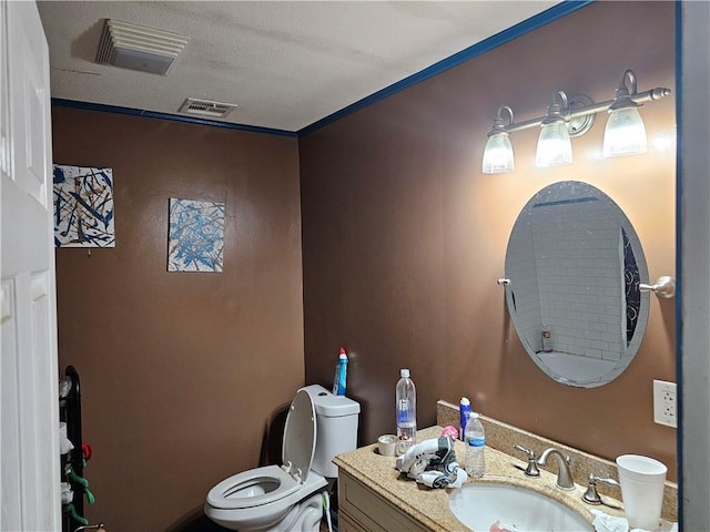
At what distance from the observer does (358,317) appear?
2.57 meters

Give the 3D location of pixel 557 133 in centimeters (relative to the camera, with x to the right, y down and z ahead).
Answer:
(61, -40, 152)

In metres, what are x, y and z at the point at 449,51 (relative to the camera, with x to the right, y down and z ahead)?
(0.36, -0.82, 1.92)

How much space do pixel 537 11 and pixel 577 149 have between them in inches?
18.3

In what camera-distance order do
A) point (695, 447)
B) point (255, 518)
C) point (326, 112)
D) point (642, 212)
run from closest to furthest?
1. point (695, 447)
2. point (642, 212)
3. point (255, 518)
4. point (326, 112)

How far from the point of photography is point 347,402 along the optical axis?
2.48 m

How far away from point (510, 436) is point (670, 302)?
717 mm

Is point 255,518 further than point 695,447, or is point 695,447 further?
point 255,518

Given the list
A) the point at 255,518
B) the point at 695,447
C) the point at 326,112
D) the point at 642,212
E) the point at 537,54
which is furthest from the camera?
the point at 326,112

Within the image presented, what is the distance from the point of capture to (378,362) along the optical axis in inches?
96.0

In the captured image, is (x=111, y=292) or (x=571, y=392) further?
(x=111, y=292)

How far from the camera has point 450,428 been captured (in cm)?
185

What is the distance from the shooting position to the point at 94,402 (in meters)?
2.49

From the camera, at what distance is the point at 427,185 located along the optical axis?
214 centimetres

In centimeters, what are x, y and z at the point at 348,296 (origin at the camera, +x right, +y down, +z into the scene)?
(-3, 16, 264)

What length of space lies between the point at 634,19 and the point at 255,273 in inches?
85.0

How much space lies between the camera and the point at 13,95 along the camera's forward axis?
634mm

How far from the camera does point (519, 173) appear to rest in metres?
1.74

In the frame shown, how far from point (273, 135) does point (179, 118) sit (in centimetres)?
54

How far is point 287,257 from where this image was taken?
9.96ft

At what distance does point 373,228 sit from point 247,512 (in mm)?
1396

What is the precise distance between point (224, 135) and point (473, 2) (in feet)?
5.48

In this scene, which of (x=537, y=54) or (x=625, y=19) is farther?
(x=537, y=54)
